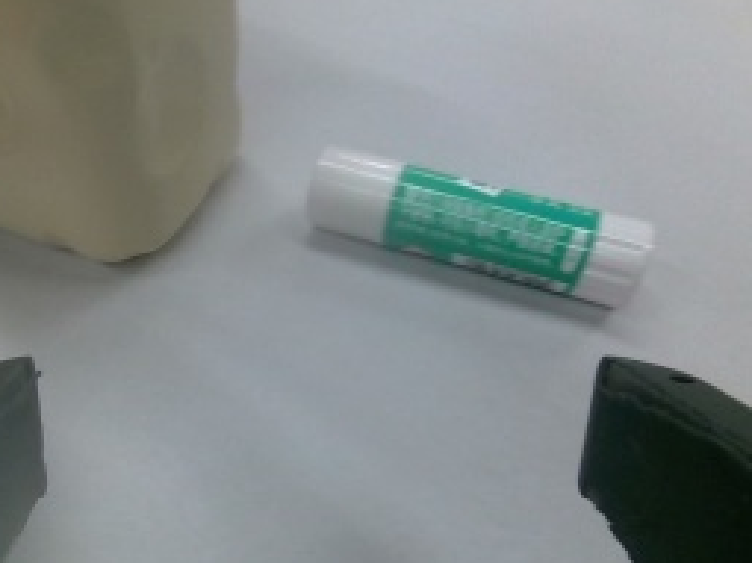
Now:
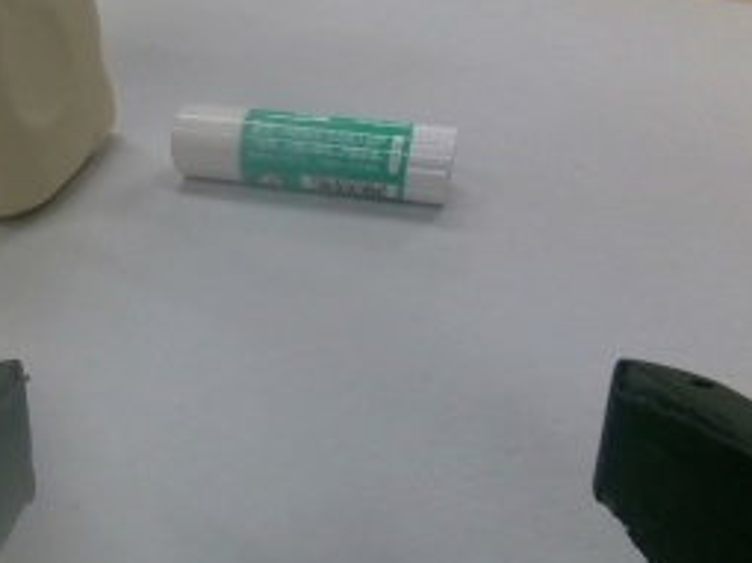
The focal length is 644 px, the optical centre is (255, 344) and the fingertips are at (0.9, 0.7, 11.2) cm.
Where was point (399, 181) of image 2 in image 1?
[571, 280]
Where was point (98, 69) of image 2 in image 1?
[231, 95]
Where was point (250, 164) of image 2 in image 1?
[396, 233]
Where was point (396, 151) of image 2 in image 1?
[575, 246]
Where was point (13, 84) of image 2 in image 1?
[144, 135]
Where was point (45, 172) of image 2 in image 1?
[164, 221]
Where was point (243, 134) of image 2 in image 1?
[394, 196]
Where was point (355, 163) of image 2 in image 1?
[523, 253]
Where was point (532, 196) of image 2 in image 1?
[722, 304]
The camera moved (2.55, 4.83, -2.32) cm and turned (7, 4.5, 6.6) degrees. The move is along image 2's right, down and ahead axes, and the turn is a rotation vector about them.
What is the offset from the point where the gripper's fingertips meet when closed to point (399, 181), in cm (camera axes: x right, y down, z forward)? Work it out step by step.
Match in image 1: (571, 280)
Lens distortion: small
Corrected for the turn = (571, 280) rotated by (-7, -4.5, -6.6) degrees = (504, 328)
Shift in y = 328 - 181 = 147 px
Pixels from centre = 328 - 344 = -16 px
Depth = (focal length * move down - pixels from centre * move ahead) / shift = (644 * 4.83 - (-16) * (-2.32)) / 147 = (3110.52 - 37.12) / 147 = 3073.4 / 147 = 20.9 cm
Right of the camera = (x - centre x) * depth / focal length = (399 - 255) * 20.9 / 644 = 4.7 cm
Down from the camera = (y - centre y) * depth / focal length = (181 - 344) * 20.9 / 644 = -5.3 cm
From the fingertips = (right, down, depth) - fingertips = (4.7, -5.3, 20.9) - (0.9, 0.7, 11.2) = (3.8, -6.0, 9.7) cm
Between the fingers? no
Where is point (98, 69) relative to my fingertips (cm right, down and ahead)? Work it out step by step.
Match in image 1: (231, 95)
Lens distortion: small
Corrected for the turn = (231, 95) rotated by (-7, -4.5, -6.6) degrees = (159, 187)
Shift in y = 187 - 69 = 118 px
Pixels from centre = 187 - 344 = -157 px
Depth = (focal length * move down - pixels from centre * move ahead) / shift = (644 * 4.83 - (-157) * (-2.32)) / 118 = (3110.52 - 364.24) / 118 = 2746.28 / 118 = 23.3 cm
Right of the camera = (x - centre x) * depth / focal length = (98 - 255) * 23.3 / 644 = -5.7 cm
Down from the camera = (y - centre y) * depth / focal length = (69 - 344) * 23.3 / 644 = -9.9 cm
From the fingertips = (right, down, depth) - fingertips = (-5.7, -9.9, 23.3) - (0.9, 0.7, 11.2) = (-6.6, -10.6, 12.1) cm
Between the fingers? no
